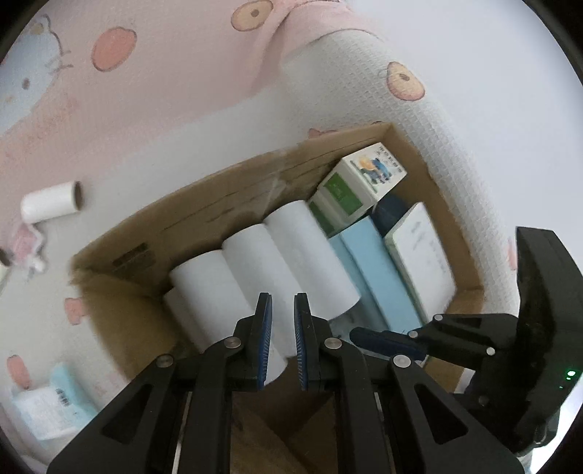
> The point at <172, 149> is further than the point at <128, 235> by how much in inches?
7.9 inches, approximately.
> Is the point at <403, 221> farther from the camera than the point at <175, 90>, or is it the other way around?
Probably the point at <175, 90>.
> Camera-to-point at <147, 117> range in inches?
Maybe 10.4 inches.
> How far off is the point at <116, 130> from whoever took this picture in inches?
I'd say 9.4 inches.
> Depth of the point at <436, 152> from the viewer in inches?
Roughly 7.6 inches from the viewpoint.
> The point at <403, 221> from the point at <128, 235>, distance in inches?
Roughly 8.9 inches.
> Distance between the point at <147, 117> and the point at <116, 130> please
In inches, please.
Approximately 2.2 inches.
